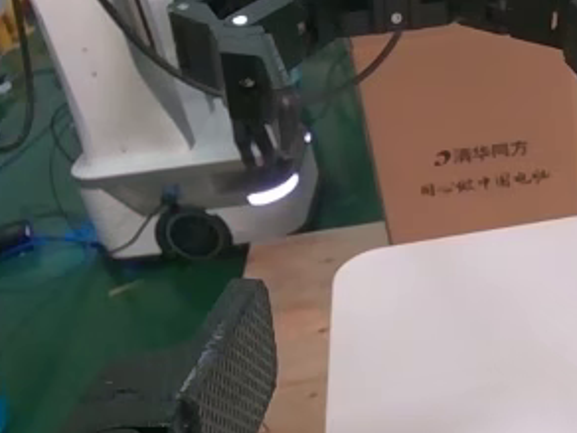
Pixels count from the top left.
pixel (x=477, y=252) or pixel (x=404, y=214) nearer camera - Pixel (x=477, y=252).
sensor-to-pixel (x=431, y=74) distance - 104.8 cm.
pixel (x=530, y=204) depth (from camera) - 112.6 cm.
farther target (pixel (x=439, y=374), pixel (x=425, y=173)) - Pixel (x=425, y=173).
camera depth of pixel (x=530, y=390) - 52.2 cm.
pixel (x=431, y=74) → pixel (x=530, y=390) length - 59.8 cm.
pixel (x=530, y=204) to pixel (x=439, y=374) straight line - 62.9 cm.
